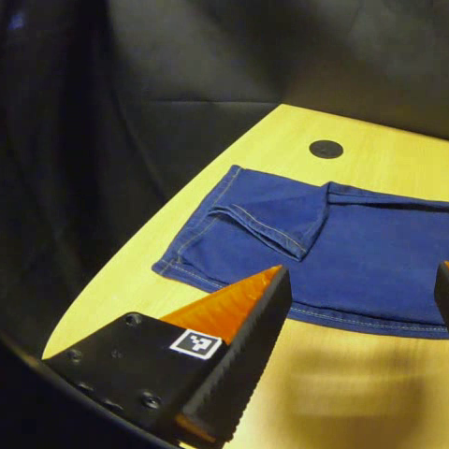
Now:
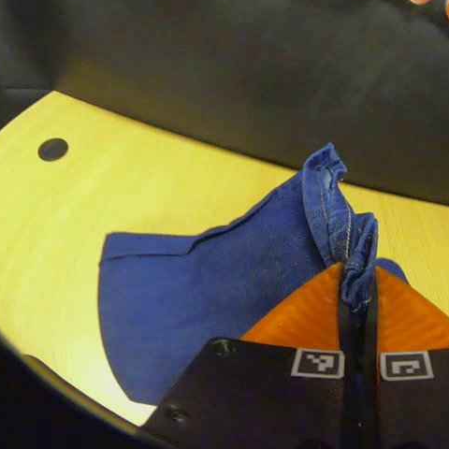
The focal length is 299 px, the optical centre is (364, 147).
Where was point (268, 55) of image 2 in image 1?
out of view
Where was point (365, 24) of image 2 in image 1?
out of view
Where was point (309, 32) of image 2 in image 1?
out of view
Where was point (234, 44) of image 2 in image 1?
out of view
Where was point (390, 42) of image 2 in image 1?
out of view
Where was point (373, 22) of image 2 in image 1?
out of view
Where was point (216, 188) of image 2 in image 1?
out of view
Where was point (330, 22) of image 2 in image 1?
out of view
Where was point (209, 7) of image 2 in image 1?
out of view
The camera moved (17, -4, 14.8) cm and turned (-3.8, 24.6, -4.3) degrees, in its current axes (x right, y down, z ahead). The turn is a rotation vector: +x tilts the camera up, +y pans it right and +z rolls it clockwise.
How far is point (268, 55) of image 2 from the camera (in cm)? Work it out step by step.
In image 1: out of view, so can't triangulate
Depth ≈ 35.5 cm
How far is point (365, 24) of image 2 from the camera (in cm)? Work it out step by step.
In image 1: out of view, so can't triangulate
Depth ≈ 34.5 cm
